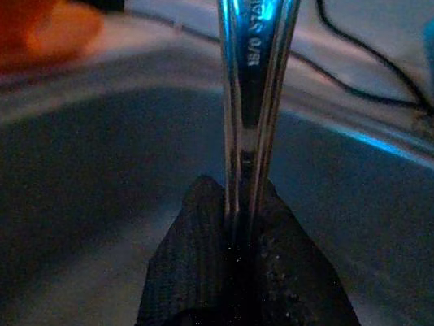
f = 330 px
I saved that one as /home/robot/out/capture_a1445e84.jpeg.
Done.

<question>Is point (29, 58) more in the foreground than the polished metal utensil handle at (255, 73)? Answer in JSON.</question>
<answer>{"value": false}</answer>
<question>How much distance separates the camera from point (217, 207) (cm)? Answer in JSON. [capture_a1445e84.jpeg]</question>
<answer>{"value_cm": 7.7}</answer>
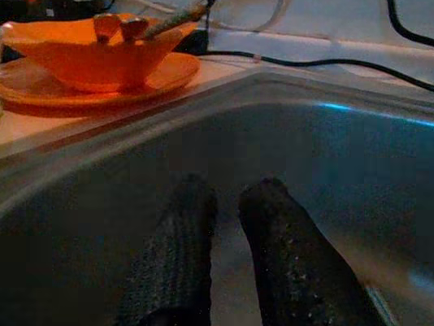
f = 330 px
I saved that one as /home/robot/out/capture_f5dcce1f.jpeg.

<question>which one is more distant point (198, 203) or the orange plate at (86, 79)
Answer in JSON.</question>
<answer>{"value": "orange plate at (86, 79)"}</answer>
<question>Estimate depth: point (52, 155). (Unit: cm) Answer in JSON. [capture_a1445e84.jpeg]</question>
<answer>{"value_cm": 22.5}</answer>
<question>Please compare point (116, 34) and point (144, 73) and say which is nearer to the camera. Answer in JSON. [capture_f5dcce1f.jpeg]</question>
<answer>{"value": "point (116, 34)"}</answer>
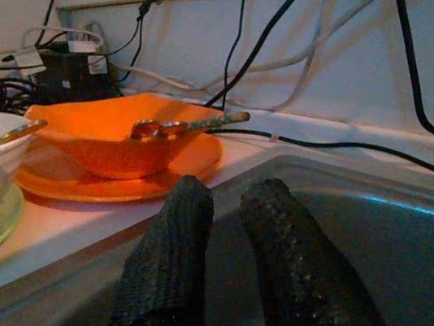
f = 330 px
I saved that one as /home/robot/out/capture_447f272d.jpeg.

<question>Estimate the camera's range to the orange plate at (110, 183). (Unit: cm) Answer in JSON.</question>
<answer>{"value_cm": 31.2}</answer>
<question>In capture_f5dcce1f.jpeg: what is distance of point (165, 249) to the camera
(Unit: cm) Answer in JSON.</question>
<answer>{"value_cm": 6.5}</answer>
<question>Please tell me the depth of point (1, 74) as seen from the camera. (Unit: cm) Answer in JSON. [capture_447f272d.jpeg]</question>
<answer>{"value_cm": 66.3}</answer>
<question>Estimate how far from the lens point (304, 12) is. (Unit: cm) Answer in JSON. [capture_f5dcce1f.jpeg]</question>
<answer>{"value_cm": 40.9}</answer>
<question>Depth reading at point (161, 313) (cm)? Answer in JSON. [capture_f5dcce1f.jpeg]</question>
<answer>{"value_cm": 5.6}</answer>
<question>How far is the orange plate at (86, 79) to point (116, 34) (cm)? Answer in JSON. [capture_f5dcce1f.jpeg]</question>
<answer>{"value_cm": 5.9}</answer>
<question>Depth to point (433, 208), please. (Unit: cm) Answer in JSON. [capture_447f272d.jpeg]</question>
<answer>{"value_cm": 28.8}</answer>
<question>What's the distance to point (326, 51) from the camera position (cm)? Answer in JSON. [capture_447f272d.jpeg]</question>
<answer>{"value_cm": 38.9}</answer>
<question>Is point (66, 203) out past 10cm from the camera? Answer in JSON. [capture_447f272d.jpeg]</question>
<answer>{"value": true}</answer>
